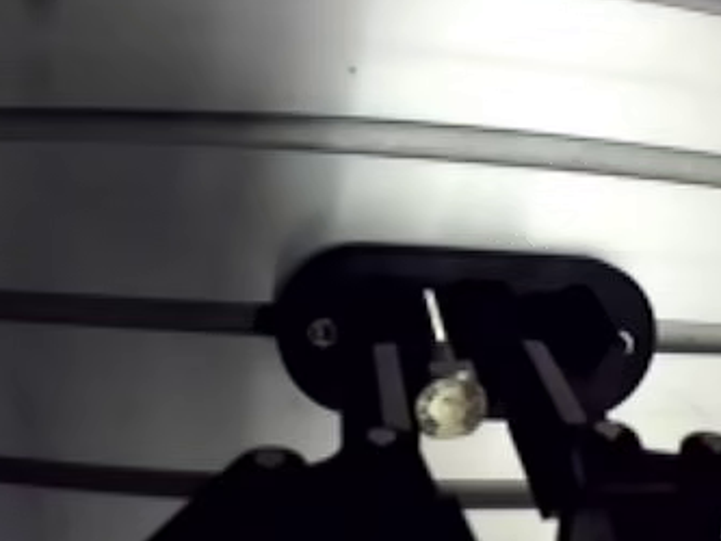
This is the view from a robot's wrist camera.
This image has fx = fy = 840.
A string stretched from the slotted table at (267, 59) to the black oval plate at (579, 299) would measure 4 inches.
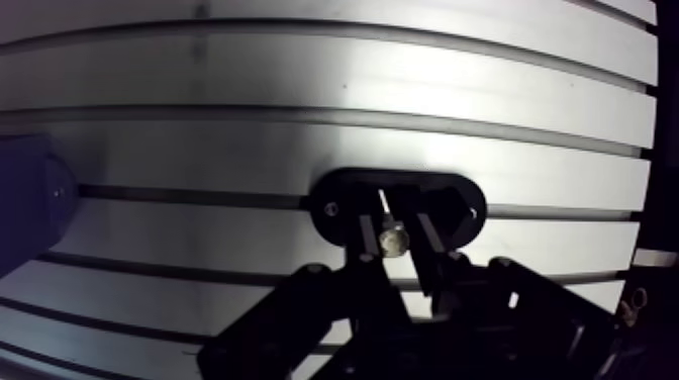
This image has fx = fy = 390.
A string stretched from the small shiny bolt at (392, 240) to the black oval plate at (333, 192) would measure 2 inches.
